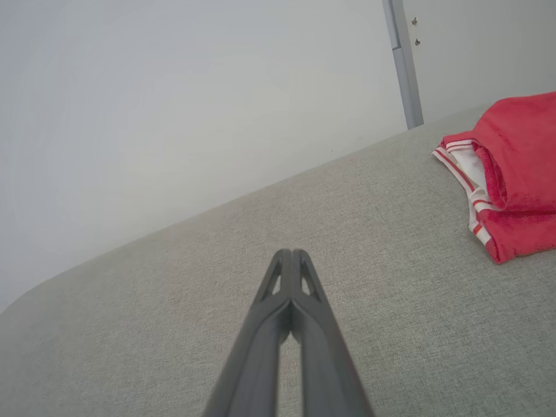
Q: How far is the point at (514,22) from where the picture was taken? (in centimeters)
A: Roughly 58.0 centimeters
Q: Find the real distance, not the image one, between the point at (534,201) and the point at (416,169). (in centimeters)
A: Roughly 13.5 centimeters
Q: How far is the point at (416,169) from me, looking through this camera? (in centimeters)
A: Roughly 32.4 centimeters
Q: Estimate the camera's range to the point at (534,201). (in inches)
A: Roughly 7.8 inches
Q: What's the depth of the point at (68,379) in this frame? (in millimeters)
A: Roughly 291 millimeters
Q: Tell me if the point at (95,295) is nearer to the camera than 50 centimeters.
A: Yes
